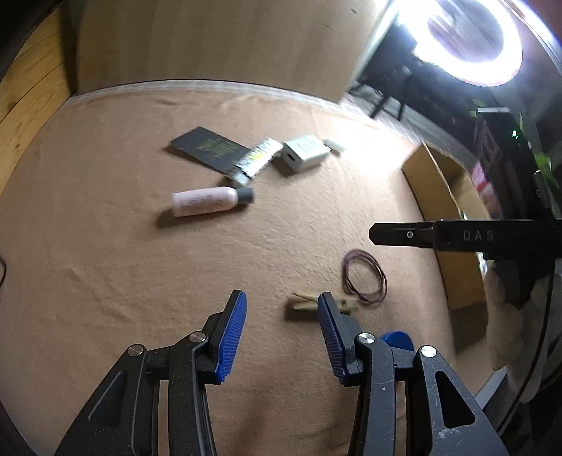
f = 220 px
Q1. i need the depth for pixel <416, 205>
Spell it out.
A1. Twenty-eight centimetres

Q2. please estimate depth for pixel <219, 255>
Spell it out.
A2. Seventeen centimetres

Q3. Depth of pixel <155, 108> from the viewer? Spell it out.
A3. Twenty-two centimetres

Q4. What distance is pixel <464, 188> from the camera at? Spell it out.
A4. Thirty-two centimetres

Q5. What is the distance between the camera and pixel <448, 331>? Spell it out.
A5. Twenty centimetres

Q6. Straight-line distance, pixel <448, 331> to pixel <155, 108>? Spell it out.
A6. Fifty centimetres

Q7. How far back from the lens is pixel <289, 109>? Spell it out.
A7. Twenty-nine centimetres

